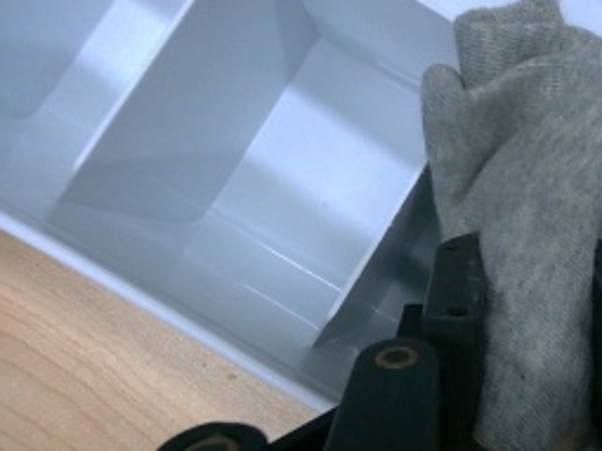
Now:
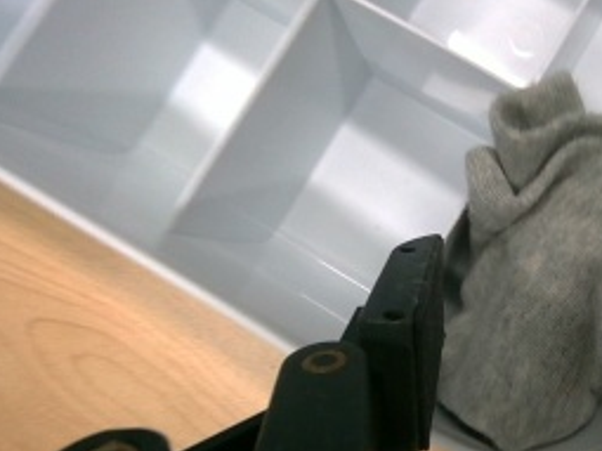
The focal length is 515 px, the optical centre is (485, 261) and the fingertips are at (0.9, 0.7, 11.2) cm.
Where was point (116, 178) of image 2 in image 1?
[14, 146]
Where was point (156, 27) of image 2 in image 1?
out of view
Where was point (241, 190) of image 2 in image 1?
[159, 156]
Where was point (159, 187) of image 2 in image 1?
[58, 153]
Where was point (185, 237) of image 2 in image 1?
[87, 208]
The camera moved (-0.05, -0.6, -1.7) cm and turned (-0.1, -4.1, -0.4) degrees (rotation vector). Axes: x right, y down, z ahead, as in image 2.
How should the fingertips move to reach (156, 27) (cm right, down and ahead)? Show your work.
Same point in image 1: out of view, so can't triangulate
Estimated depth ≈ 16.8 cm
Right of the camera = (x − centre x) × depth / focal length = (156 − 485) × 16.8 / 515 = -10.7 cm
Down from the camera = (y − centre y) × depth / focal length = (27 − 261) × 16.8 / 515 = -7.6 cm
From the fingertips = (right, down, depth) − fingertips = (-10.7, -7.6, 16.8) − (0.9, 0.7, 11.2) = (-11.6, -8.3, 5.6) cm
Would closing now pinch that exact spot? no
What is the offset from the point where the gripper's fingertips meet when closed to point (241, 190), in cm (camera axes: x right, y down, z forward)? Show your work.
Same point in image 1: (159, 156)
Lens distortion: small
Corrected for the turn = (159, 156) rotated by (0.1, 4.1, 0.4) degrees = (209, 157)
Shift in y = 157 − 190 = -33 px
Pixels from centre = 157 − 261 = -104 px
Depth = (focal length × move down − pixels from centre × move ahead) / shift = (515 × (-0.6) − (-104) × (-1.7)) / (-33) = (-309 − 176.8) / (-33) = -485.8 / (-33) = 14.7 cm
Right of the camera = (x − centre x) × depth / focal length = (241 − 485) × 14.7 / 515 = -7.0 cm
Down from the camera = (y − centre y) × depth / focal length = (190 − 261) × 14.7 / 515 = -2.0 cm
From the fingertips = (right, down, depth) − fingertips = (-7.0, -2.0, 14.7) − (0.9, 0.7, 11.2) = (-7.9, -2.7, 3.5) cm
Would closing now pinch that exact spot? no
